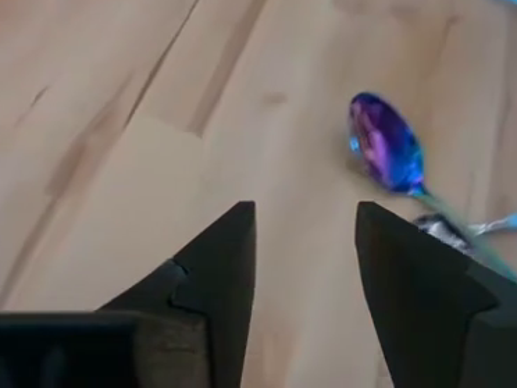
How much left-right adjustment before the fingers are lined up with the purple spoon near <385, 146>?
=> 58 mm to the right
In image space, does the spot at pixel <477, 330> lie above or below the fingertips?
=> below
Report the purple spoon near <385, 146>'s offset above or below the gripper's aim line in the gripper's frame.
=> 36 mm down
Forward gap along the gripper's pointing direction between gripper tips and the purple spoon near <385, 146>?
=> 147 mm
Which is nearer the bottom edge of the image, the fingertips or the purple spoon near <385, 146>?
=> the fingertips
